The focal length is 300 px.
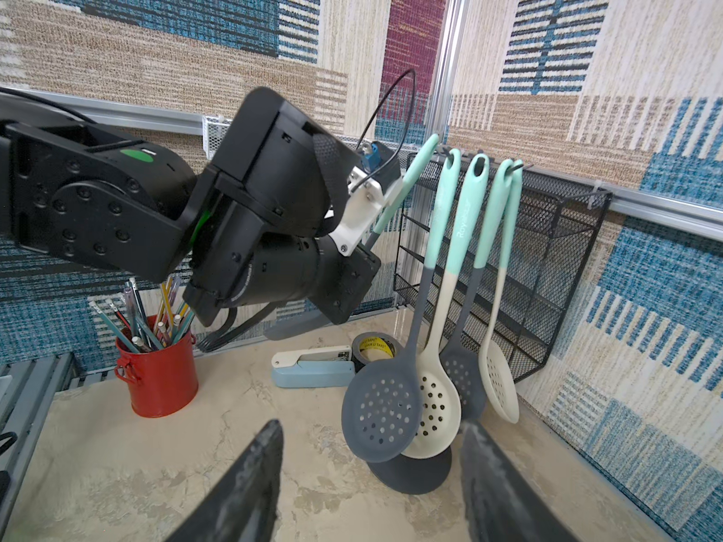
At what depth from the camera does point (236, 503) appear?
6.5cm

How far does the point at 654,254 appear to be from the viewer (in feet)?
1.333

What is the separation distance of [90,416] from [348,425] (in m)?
0.406

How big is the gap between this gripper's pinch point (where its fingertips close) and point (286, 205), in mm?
124

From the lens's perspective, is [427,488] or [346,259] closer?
[346,259]

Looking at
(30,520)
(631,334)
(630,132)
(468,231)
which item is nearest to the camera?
(468,231)

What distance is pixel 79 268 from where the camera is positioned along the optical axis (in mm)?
529

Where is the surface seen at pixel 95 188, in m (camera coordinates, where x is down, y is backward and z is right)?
(-0.036, -0.147, -0.125)

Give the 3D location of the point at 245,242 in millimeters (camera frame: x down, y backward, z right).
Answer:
(-15, -180, -67)

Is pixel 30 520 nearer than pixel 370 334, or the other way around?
pixel 30 520

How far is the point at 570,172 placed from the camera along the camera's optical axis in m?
0.483

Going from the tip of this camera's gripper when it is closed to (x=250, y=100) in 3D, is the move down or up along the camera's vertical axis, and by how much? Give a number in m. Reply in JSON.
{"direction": "up", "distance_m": 0.133}

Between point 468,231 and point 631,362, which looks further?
point 631,362

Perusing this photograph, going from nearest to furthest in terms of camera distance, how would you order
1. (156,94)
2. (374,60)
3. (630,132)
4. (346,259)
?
(346,259) < (630,132) < (156,94) < (374,60)

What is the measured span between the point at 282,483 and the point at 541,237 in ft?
1.787

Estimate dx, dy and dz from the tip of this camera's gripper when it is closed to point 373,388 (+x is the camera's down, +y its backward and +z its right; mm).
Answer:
(85, -281, 10)

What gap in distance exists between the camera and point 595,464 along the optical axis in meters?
0.496

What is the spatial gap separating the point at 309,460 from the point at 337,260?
12.75 inches

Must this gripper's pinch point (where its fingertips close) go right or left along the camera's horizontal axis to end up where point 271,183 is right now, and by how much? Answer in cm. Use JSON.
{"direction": "left", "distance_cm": 5.4}

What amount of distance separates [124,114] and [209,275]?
0.427 metres

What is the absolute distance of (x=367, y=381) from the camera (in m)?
0.383

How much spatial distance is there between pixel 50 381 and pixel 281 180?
0.619m

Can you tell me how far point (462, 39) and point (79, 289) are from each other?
857 mm

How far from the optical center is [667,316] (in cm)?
40.3

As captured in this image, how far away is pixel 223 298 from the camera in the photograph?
7.44 inches

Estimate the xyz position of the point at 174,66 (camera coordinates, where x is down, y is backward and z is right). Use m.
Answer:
(-0.292, -0.473, -0.284)

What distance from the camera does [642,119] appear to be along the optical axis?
394mm
